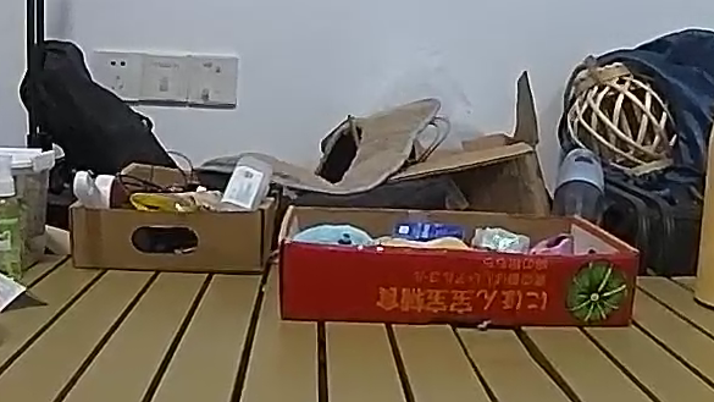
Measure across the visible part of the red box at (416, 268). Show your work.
Actual span ~ 32.4 cm
Edges: (278, 264), (638, 275)
Apparent span = sqrt((638 - 278)**2 + (275 - 264)**2) = 360 px
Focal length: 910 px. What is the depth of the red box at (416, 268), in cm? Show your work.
Depth = focal length * actual span / apparent span = 910 * 32.4 / 360 = 81.9 cm
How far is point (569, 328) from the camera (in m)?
0.819
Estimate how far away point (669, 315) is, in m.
0.886
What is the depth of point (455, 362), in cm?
70.4
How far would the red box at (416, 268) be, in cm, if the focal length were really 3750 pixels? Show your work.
Depth = focal length * actual span / apparent span = 3750 * 32.4 / 360 = 337.5 cm
